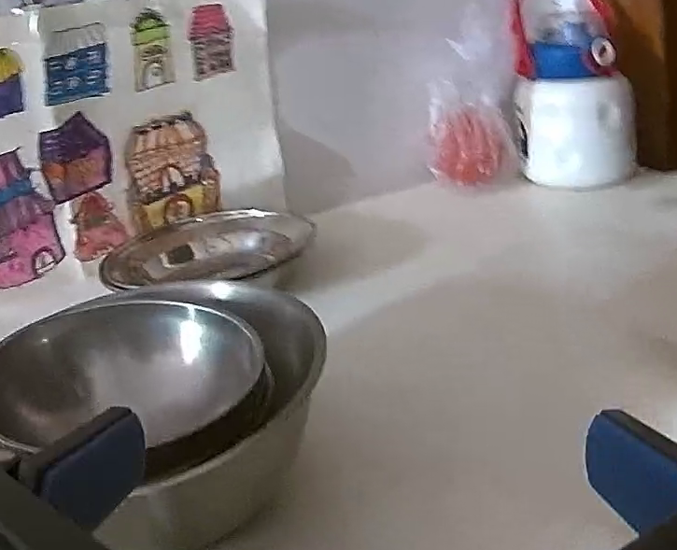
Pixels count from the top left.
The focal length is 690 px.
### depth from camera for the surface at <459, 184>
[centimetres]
About 64.1 cm.

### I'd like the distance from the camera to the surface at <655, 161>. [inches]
It's roughly 25.7 in from the lens.

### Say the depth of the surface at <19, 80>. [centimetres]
About 50.5 cm.

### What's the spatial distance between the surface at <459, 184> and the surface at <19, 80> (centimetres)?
Around 40.6 cm.

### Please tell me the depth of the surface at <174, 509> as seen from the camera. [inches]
It's 8.9 in away.

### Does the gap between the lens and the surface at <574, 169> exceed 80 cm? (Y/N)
N.

